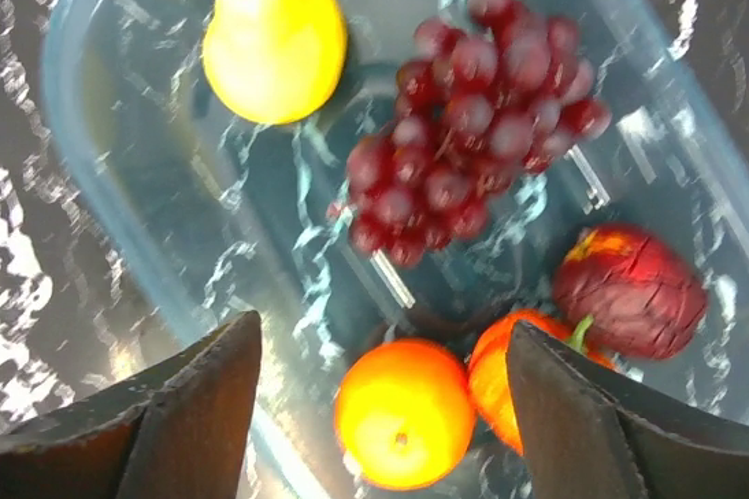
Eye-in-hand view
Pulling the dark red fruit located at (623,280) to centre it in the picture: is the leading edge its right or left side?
left

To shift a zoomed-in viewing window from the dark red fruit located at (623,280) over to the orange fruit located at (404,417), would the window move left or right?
left

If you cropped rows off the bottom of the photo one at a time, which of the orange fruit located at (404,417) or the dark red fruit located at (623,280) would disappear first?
the orange fruit

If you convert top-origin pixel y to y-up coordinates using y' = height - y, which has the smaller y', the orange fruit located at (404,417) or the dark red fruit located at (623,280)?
the orange fruit

